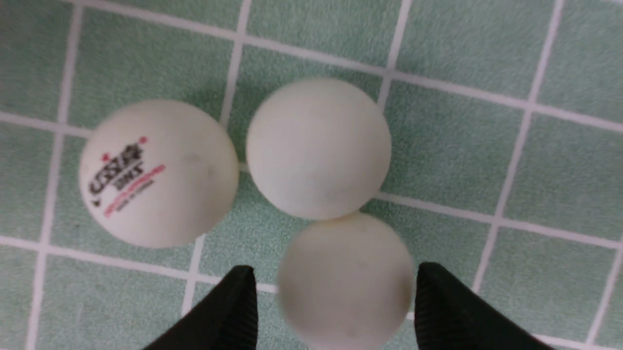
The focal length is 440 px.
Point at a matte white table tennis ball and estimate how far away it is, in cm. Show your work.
Position in the image: (158, 161)
Edge pixels: (158, 100), (158, 247)
Size in pixels = 247 − 100 = 147 px
True size ≈ 3.8 cm
Depth = focal length × true size ÷ size in pixels = 440 × 3.8 ÷ 147 = 11.4 cm
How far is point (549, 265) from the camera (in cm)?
15.4
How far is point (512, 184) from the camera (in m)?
0.149
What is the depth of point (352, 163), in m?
0.111
